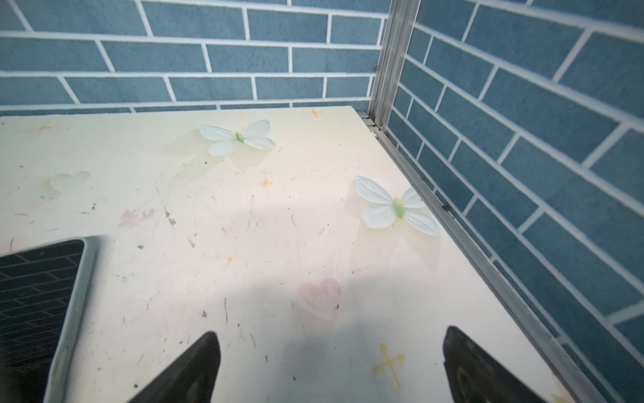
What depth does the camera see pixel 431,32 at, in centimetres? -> 33.3 centimetres.
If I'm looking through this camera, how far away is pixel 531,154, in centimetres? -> 23.4 centimetres.
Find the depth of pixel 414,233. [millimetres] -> 249 millimetres.
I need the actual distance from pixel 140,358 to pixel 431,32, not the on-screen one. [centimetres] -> 47.3 centimetres.
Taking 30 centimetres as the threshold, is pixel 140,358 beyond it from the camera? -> Nope.
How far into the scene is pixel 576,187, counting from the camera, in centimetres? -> 20.4 centimetres.
